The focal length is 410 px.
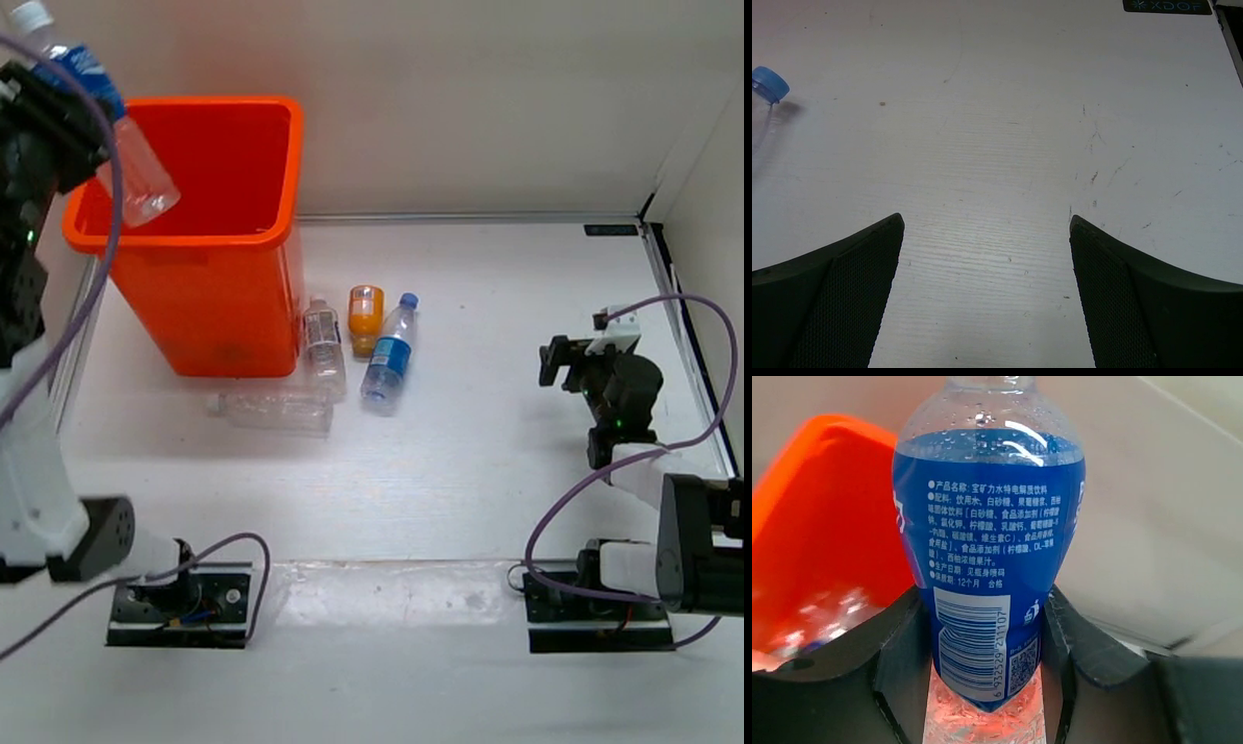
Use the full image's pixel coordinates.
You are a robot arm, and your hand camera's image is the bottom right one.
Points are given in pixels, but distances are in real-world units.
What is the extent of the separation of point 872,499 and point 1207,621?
881 mm

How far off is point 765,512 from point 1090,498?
20.42 inches

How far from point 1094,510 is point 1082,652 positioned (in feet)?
2.215

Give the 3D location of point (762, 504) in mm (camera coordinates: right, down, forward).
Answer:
(-195, -47, 337)

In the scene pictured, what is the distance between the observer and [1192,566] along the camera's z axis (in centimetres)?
84.7

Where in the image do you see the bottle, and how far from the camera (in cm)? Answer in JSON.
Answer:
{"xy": [988, 561], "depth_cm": 10.6}

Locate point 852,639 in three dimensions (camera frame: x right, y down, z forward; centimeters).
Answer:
(-3.2, 1.7, 9.1)

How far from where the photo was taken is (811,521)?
19.61 inches

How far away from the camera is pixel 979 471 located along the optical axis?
0.315 ft

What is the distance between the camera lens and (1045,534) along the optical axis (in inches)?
4.26

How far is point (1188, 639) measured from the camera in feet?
3.608

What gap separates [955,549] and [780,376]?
0.583 meters

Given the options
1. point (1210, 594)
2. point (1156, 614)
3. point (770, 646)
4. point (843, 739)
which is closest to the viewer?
point (843, 739)

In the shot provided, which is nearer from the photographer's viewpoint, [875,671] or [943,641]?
[875,671]

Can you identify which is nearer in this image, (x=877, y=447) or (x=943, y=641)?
(x=943, y=641)

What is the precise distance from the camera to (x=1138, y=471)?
0.657 metres

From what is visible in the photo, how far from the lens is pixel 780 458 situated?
0.374 m

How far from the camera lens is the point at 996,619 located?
116mm
